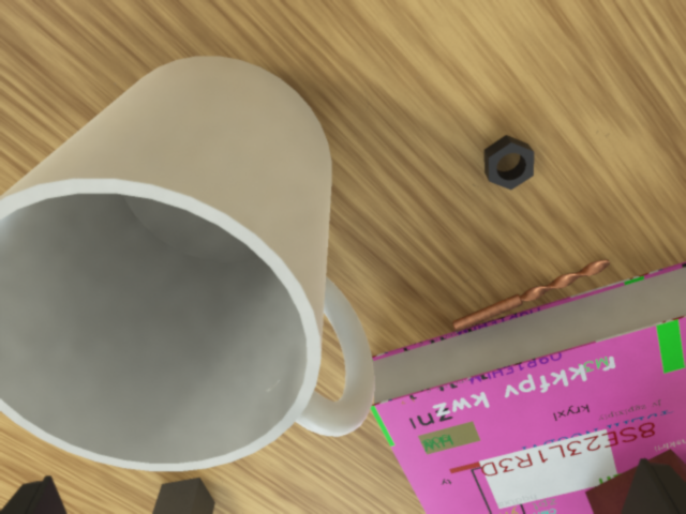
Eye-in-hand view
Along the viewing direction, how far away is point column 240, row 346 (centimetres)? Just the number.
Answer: 18.7
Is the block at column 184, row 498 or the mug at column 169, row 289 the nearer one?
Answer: mug
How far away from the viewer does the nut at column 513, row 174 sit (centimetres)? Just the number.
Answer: 21.4
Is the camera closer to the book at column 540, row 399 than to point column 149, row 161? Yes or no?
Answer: no
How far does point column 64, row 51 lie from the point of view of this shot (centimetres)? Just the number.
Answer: 19.6
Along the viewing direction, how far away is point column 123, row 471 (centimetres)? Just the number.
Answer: 30.9
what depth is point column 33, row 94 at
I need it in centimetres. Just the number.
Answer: 20.4
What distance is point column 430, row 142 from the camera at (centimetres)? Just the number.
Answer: 21.2
